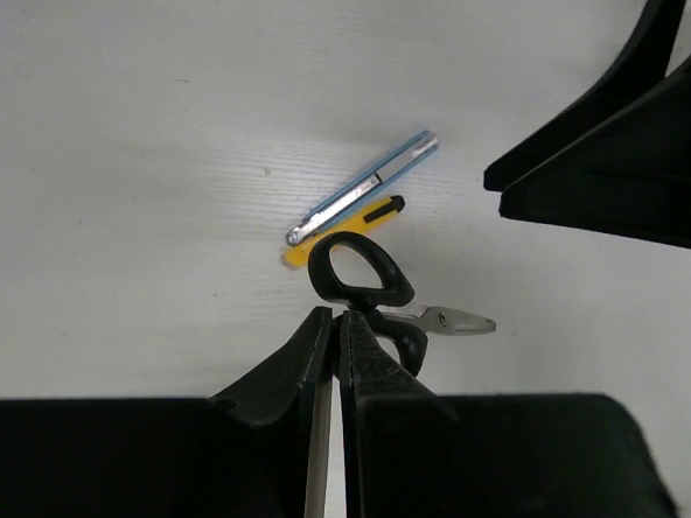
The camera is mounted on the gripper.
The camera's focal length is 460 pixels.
**What distance is point [267, 15] from the camera at?**
334 mm

**How far from the camera would you say point [413, 207] is?**
356 mm

**distance from camera to point [360, 69]?**
353 mm

**Depth check: which is nearer the camera, point [648, 384] or point [61, 34]?**
Point [61, 34]

**Estimate, in the real 3D scene, the distance from point [61, 34] to point [267, 15].**
134 mm

**distance camera point [263, 281]**
314 mm

**How far apart are point [413, 207] and point [263, 281] in real space, point to point?**
130 mm

